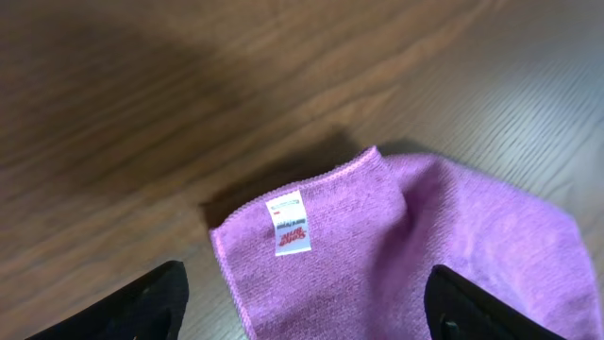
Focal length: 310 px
**Question:** In a per-half count of items, which half's total, left or right, does the purple cloth @ (410, 212) add to?
A) right B) left
**Answer:** A

**Question:** Should a centred tool travel towards or away from the left side of the frame to grab the purple cloth @ (410, 212)?
A) away from B) towards
**Answer:** A

